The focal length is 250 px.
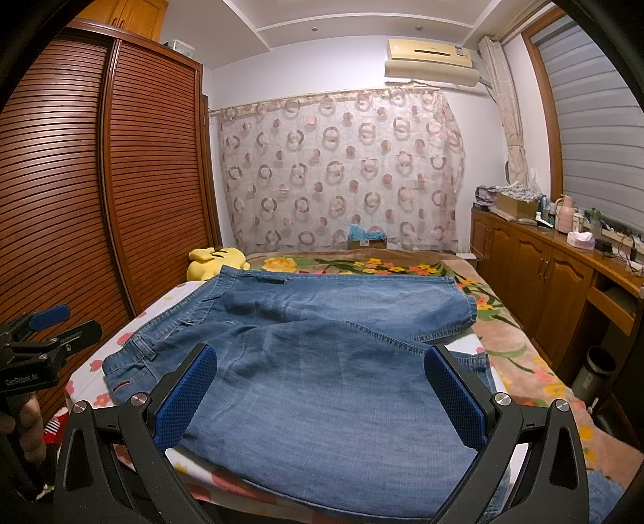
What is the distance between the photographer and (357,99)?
1.827 meters

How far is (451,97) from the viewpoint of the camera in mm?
1593

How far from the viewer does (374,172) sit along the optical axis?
6.714 ft

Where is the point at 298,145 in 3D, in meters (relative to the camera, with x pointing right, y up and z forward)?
(-0.184, 1.207, 2.101)

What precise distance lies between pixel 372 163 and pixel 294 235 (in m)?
1.014

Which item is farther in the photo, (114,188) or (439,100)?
(439,100)

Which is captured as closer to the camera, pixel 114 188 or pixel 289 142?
pixel 114 188

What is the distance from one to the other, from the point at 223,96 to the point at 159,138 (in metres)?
1.641

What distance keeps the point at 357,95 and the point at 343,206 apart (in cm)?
107.9

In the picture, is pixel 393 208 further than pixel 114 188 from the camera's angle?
Yes

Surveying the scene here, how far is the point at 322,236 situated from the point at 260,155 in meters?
1.014

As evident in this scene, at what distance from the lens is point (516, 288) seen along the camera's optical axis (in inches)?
46.34

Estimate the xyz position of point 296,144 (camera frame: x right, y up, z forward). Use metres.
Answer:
(-0.206, 1.217, 2.101)

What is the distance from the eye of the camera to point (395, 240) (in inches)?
86.21

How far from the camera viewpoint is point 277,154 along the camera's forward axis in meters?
2.173

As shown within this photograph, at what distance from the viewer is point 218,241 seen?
166.3 cm

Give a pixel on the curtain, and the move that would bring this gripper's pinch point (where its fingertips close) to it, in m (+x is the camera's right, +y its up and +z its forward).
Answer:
(342,169), offset (0.215, 0.984, 1.970)

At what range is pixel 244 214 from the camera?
2.469m
